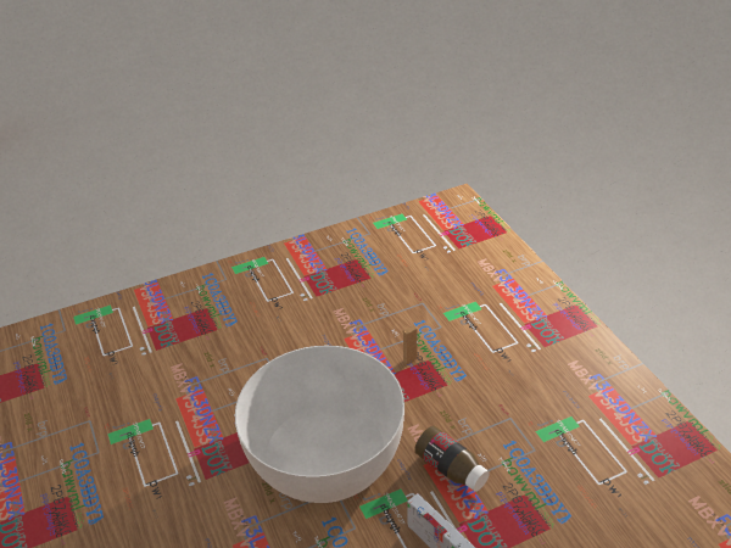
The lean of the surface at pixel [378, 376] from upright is 7 degrees.
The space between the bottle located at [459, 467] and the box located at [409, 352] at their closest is 0.14 m.
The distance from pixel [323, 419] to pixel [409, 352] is 0.16 m.
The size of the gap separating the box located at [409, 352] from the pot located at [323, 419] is 0.09 m.
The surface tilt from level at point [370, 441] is 0 degrees.
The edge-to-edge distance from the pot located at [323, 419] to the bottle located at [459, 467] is 0.02 m.
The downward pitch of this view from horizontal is 41 degrees.
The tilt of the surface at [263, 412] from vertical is 21 degrees.
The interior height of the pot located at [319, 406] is 0.09 m.
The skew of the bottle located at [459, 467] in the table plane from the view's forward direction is 42 degrees.
